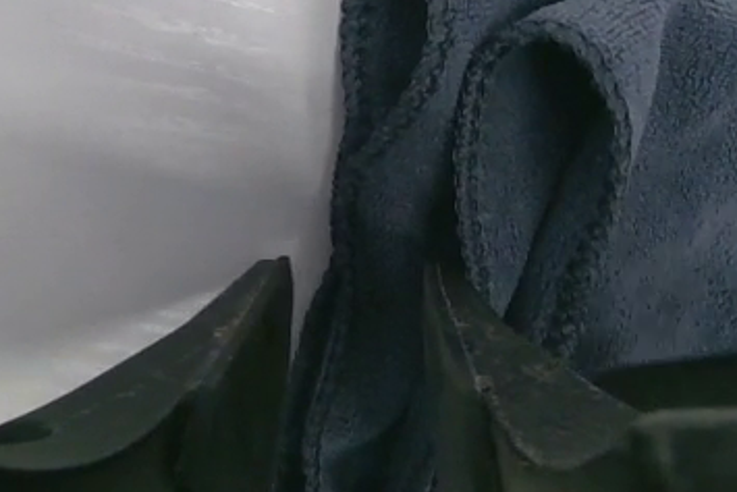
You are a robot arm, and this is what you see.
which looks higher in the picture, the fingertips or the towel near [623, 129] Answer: The towel near [623, 129].
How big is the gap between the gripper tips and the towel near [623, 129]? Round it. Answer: 5 centimetres.
